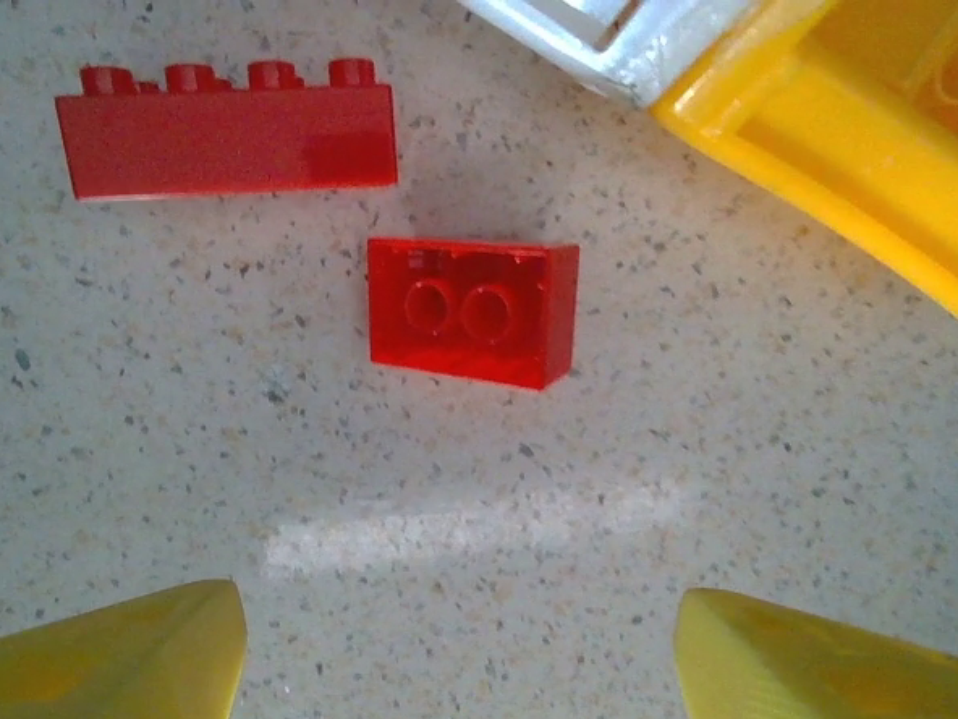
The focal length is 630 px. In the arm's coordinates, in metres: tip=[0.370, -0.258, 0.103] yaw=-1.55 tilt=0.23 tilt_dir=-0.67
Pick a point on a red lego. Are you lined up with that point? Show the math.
Red lego: pixel (203, 136)
Where the gripper would land: (413, 419)
Gap right in the picture ~ -0.042 m
Gap up in the picture ~ 0.072 m
Picture right, in the arm's axes = (cos(yaw), sin(yaw)) = (cos(-1.55), sin(-1.55)) = (0.021, -1.000)
Picture up, in the arm's axes = (-sin(yaw), cos(yaw)) = (1.000, 0.021)
Move = gap right * picture right + gap up * picture up = -0.042 * (0.021, -1.000) + 0.072 * (1.000, 0.021) = (0.071, 0.044) m
Goal = tip + move = (0.370, -0.258) + (0.071, 0.044) = (0.441, -0.214) m
Length of the move = sqrt(0.071**2 + 0.044**2) = 0.084 m
Lined up (within 0.02 m)? 0.084 >= 0.02, so no
